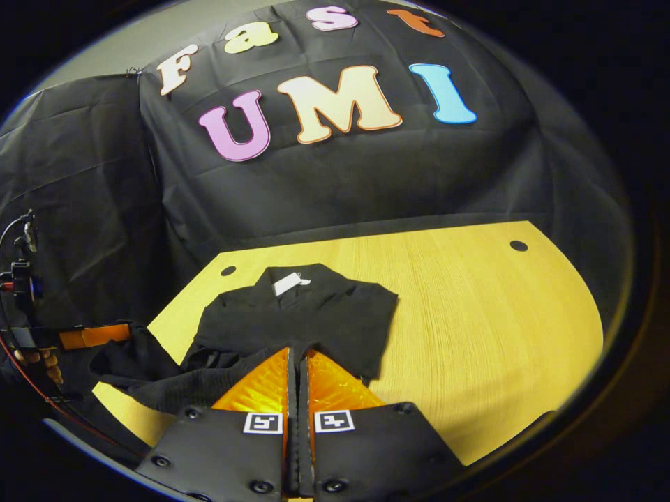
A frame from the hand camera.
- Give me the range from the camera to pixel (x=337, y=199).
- 796 mm
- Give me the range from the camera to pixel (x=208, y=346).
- 326 mm
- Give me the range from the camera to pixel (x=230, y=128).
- 682 mm
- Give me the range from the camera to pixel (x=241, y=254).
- 753 mm
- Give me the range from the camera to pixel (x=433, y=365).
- 253 mm
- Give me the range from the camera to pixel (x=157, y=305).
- 726 mm
